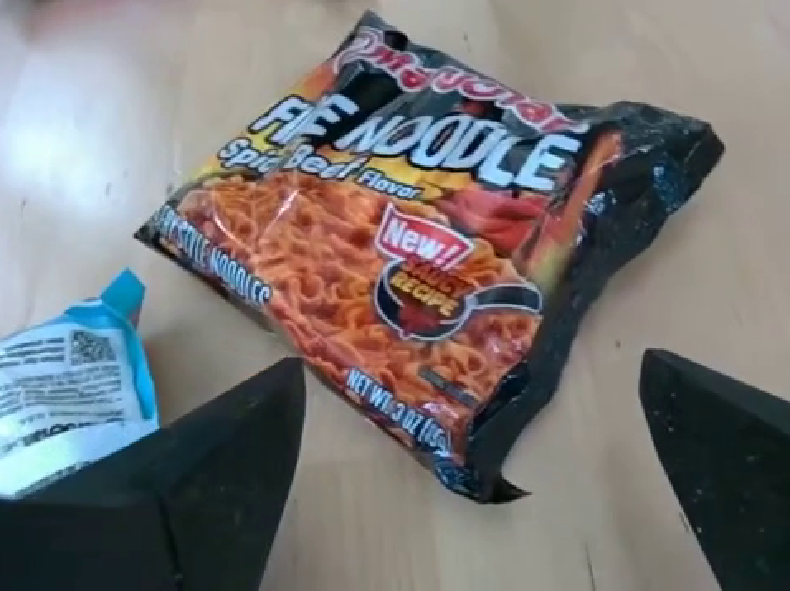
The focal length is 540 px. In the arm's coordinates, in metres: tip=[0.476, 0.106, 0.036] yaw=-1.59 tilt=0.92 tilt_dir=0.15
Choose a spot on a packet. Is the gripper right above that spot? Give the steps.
Packet: pixel (437, 279)
Where the gripper would land: (483, 408)
Gap right in the picture ≈ -0.009 m
Gap up in the picture ≈ 0.029 m
Picture right, in the arm's axes = (cos(yaw), sin(yaw)) = (cos(-1.59), sin(-1.59)) = (-0.019, -1.000)
Picture up, in the arm's axes = (-sin(yaw), cos(yaw)) = (1.000, -0.019)
Move = gap right * picture right + gap up * picture up = -0.009 * (-0.019, -1.000) + 0.029 * (1.000, -0.019) = (0.029, 0.008) m
Goal = tip + move = (0.476, 0.106) + (0.029, 0.008) = (0.505, 0.114) m
Length of the move = sqrt(0.029^2 + 0.008^2) = 0.030 m
Lined up (within 0.02 m)? 0.030 >= 0.02, so no
